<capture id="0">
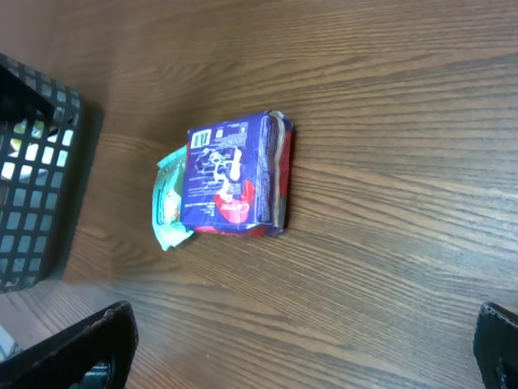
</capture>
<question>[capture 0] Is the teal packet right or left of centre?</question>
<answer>left</answer>
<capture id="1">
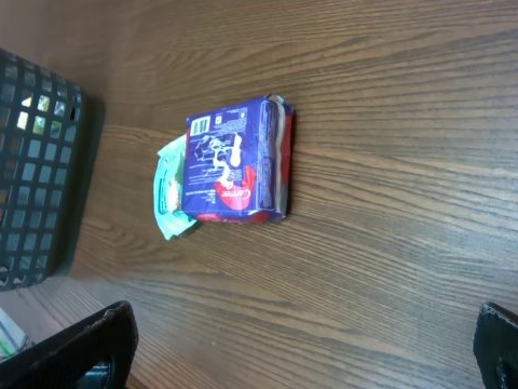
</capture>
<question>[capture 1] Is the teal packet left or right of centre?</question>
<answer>left</answer>
